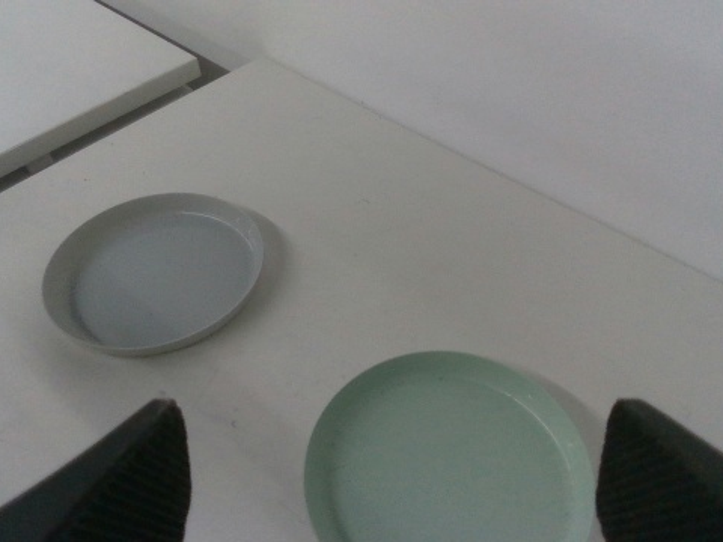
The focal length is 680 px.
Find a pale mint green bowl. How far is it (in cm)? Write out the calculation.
Pixel: (446, 459)
Edge pixels: (309, 447), (583, 447)
Span in pixels = 583 − 309 = 274 px
Actual span ≈ 19.2 cm
Depth = focal length × actual span ÷ span in pixels = 680 × 19.2 ÷ 274 = 47.6 cm
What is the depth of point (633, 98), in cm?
54.0
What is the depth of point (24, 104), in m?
0.80
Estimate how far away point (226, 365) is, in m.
0.54
